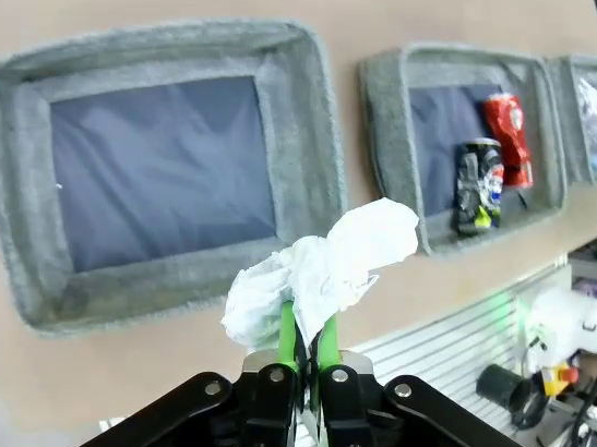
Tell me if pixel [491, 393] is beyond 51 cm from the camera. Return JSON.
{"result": true}
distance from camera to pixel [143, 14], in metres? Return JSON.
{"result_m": 0.334}
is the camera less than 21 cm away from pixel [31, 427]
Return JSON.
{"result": false}
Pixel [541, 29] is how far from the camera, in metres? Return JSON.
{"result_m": 0.550}
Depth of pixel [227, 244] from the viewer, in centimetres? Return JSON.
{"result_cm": 38.2}
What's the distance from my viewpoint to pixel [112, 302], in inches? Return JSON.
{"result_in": 12.8}
